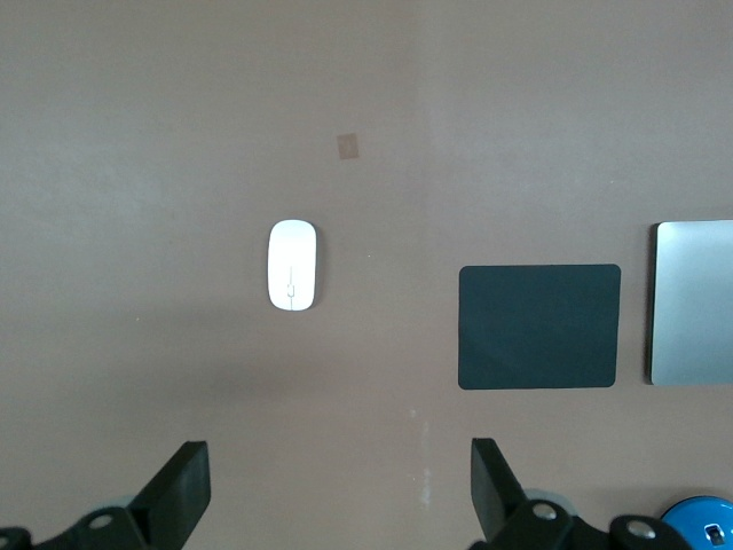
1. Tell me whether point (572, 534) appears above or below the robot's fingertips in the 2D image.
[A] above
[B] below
B
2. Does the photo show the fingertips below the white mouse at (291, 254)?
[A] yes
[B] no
A
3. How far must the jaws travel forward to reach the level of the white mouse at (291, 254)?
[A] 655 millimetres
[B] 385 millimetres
B
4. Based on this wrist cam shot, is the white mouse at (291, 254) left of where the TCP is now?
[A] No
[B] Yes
B
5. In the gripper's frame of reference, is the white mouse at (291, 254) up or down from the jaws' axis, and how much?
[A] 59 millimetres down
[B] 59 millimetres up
B
